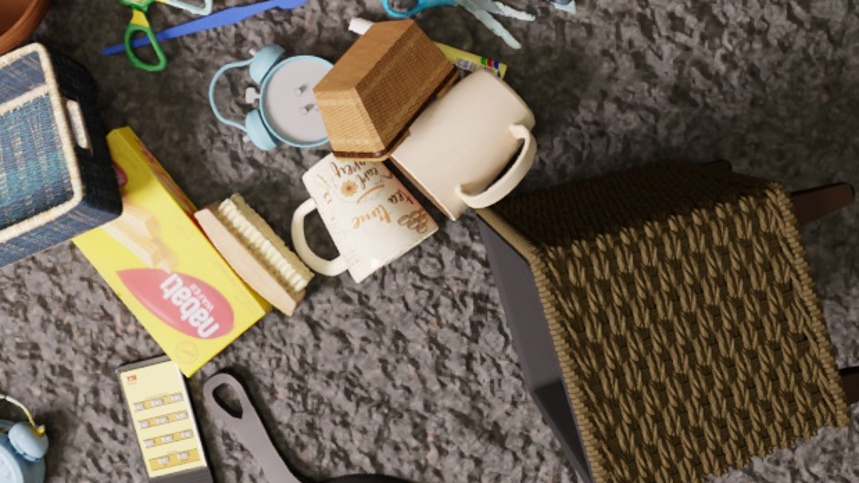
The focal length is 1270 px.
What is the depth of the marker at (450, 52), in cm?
104.4
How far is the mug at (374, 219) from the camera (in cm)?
105.0
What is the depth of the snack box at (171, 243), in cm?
107.5
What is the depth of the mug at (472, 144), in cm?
100.7
